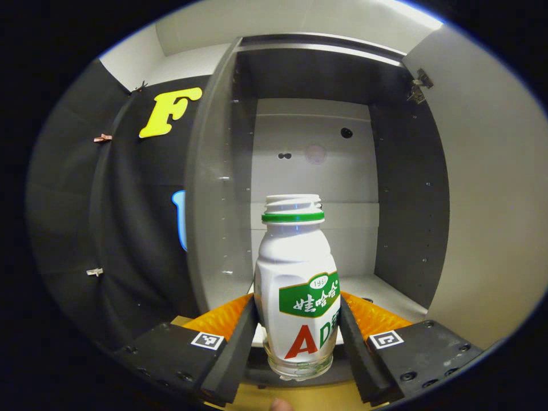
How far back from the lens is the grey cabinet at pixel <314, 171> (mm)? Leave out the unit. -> 341
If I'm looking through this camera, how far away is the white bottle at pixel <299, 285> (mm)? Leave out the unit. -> 88
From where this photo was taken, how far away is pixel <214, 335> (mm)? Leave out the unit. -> 71
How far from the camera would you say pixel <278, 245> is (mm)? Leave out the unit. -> 98
